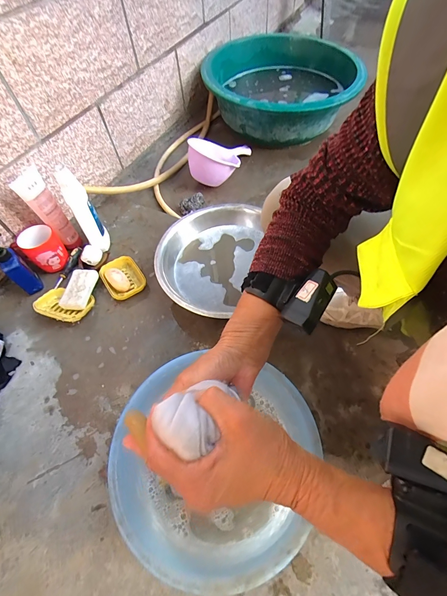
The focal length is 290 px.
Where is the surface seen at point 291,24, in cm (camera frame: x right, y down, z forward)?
(39.6, -159.3, 168.1)

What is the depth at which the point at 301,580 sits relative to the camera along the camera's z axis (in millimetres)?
428

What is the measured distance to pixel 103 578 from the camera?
440 millimetres

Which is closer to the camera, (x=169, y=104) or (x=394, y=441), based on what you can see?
(x=394, y=441)

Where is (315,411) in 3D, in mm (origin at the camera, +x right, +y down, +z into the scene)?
(177, 218, 553)

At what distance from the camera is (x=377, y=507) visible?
0.612 feet

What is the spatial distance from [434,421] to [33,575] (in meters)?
0.613

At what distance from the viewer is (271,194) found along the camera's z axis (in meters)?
0.447

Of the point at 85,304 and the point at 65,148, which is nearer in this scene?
the point at 85,304

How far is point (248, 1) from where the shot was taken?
3.990 feet

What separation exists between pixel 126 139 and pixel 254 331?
0.883 metres

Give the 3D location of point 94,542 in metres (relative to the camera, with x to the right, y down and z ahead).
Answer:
(-0.208, 0.394, 0.465)

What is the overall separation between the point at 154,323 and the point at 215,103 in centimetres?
99.1

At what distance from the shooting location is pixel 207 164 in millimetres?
890

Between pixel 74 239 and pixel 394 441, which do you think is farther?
pixel 74 239

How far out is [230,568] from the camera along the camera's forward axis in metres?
0.371

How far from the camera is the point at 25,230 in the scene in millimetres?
710

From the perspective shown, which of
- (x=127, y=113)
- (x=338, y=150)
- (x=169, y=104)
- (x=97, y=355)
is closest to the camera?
(x=338, y=150)

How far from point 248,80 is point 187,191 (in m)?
0.638

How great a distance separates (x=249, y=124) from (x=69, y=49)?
22.36 inches

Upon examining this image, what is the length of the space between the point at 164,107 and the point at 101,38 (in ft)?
1.015

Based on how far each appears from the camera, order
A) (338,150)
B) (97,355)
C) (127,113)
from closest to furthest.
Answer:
1. (338,150)
2. (97,355)
3. (127,113)

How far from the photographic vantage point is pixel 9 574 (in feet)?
1.472
